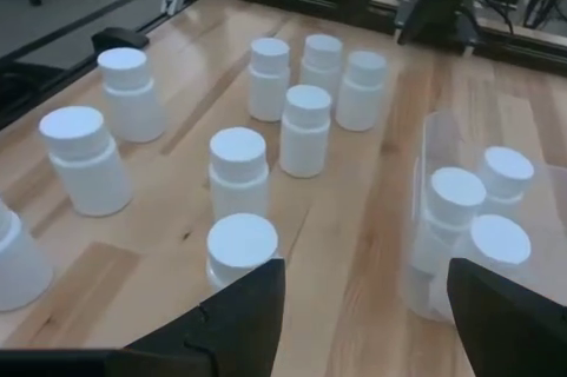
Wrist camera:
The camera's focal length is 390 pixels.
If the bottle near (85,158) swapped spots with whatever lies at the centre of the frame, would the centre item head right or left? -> Left
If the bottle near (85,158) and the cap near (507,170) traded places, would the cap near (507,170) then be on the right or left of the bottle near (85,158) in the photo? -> Left
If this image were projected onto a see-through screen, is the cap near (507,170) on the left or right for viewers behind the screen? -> Left
